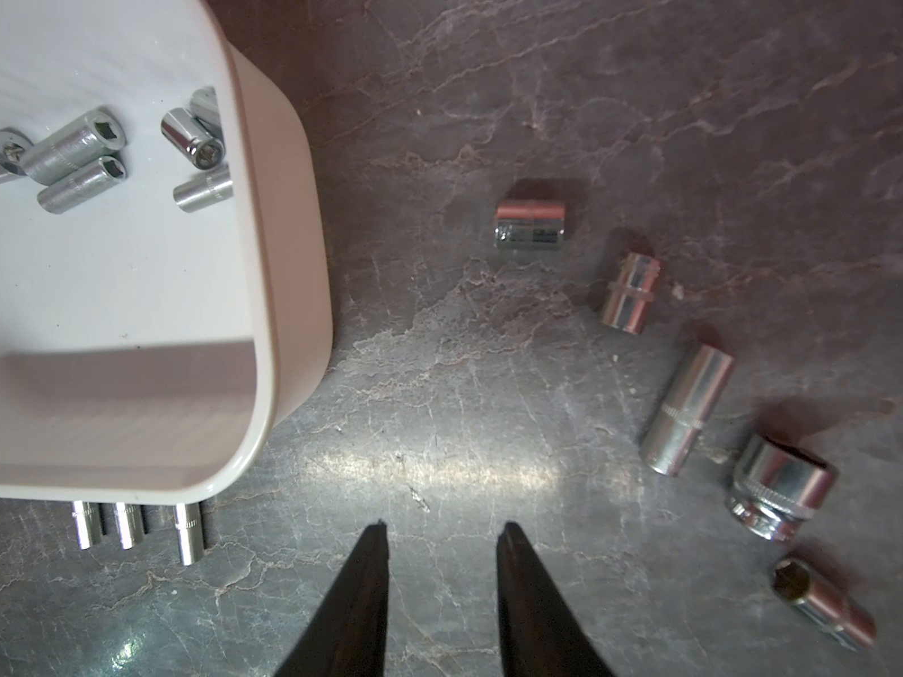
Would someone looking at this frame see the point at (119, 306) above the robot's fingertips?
yes
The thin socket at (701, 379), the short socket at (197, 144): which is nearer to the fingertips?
the thin socket
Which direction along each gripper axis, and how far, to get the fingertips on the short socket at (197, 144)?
106 mm left, 82 mm up, 119 mm forward
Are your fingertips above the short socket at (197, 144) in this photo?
no
